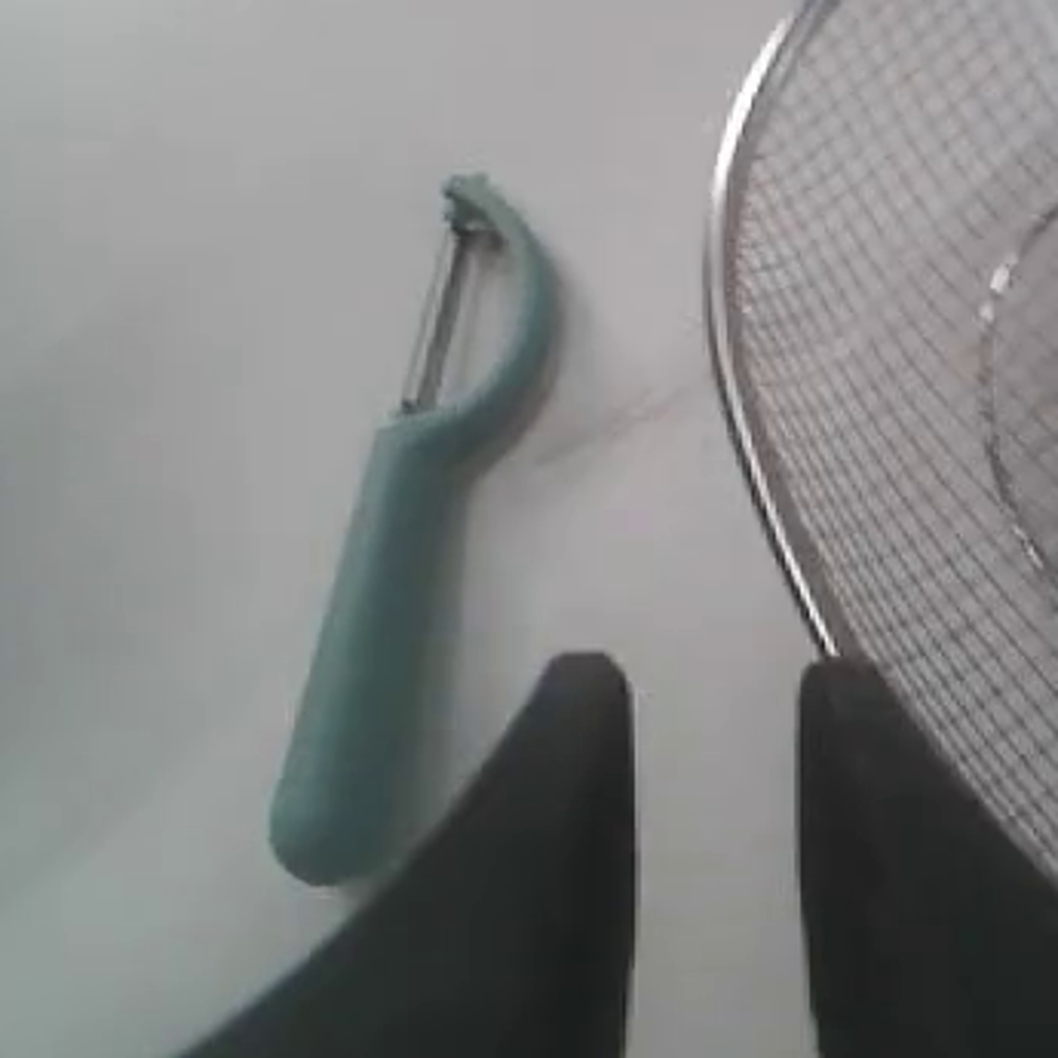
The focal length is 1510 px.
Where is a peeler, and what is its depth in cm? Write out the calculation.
Position in the image: (338, 801)
Endpoints: (323, 884), (512, 214)
Apparent size = √((512 - 323)² + (884 - 214)²) = 696 px
True size ≈ 15.6 cm
Distance from the camera = focal length · true size / apparent size = 1510 · 15.6 / 696 = 33.8 cm
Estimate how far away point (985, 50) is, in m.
0.34
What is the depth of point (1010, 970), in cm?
7.5
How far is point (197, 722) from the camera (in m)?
0.34
